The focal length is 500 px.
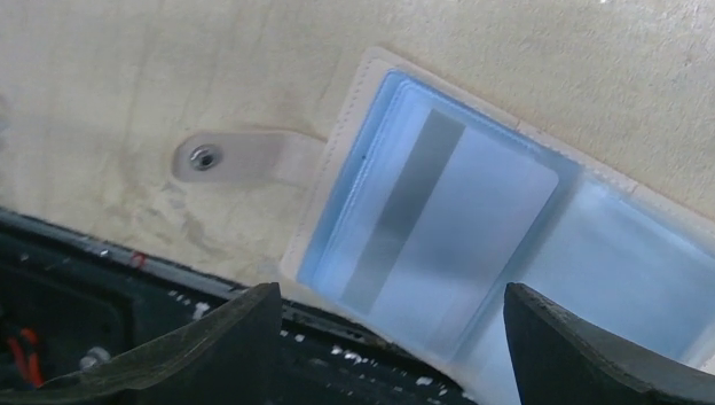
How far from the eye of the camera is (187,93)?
21.1 centimetres

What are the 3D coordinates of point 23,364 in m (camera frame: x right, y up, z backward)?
(-0.184, -0.090, -0.286)

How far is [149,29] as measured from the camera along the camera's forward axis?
0.209m

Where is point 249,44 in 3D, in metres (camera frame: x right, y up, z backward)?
(-0.041, 0.060, -0.195)

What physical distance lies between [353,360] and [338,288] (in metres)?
0.039

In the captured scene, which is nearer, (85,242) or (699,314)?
(699,314)

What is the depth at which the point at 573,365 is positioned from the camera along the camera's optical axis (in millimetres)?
90

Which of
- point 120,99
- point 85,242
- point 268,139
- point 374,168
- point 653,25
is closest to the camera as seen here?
point 653,25

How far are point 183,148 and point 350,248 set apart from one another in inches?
3.42

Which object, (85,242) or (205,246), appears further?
(85,242)

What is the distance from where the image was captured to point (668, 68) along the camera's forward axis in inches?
5.69

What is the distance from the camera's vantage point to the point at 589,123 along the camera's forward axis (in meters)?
0.157

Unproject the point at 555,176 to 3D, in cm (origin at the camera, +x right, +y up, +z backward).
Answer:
(6.6, 0.9, -16.0)

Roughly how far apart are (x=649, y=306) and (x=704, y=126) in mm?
61

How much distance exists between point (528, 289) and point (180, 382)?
9.0 centimetres

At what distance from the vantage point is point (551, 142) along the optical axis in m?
0.162

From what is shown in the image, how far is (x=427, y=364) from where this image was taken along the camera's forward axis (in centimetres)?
20.5

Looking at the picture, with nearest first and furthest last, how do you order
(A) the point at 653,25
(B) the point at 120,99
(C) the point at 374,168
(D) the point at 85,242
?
(A) the point at 653,25
(C) the point at 374,168
(B) the point at 120,99
(D) the point at 85,242

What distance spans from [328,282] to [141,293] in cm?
10.7

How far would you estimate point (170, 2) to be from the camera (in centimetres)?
20.2

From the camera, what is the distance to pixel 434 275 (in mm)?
184

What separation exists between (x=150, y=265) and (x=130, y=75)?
0.293 feet

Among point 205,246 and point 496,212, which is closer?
point 496,212
